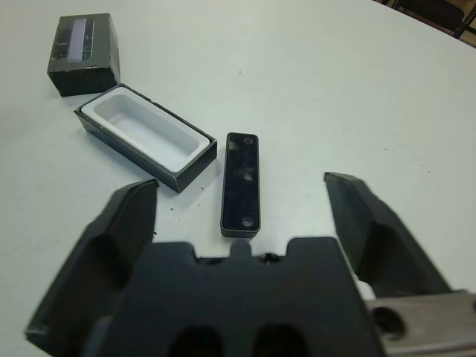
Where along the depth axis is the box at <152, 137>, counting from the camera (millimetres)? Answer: 193 mm
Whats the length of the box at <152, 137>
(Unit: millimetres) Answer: 109 mm
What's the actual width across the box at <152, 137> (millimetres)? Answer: 51 mm
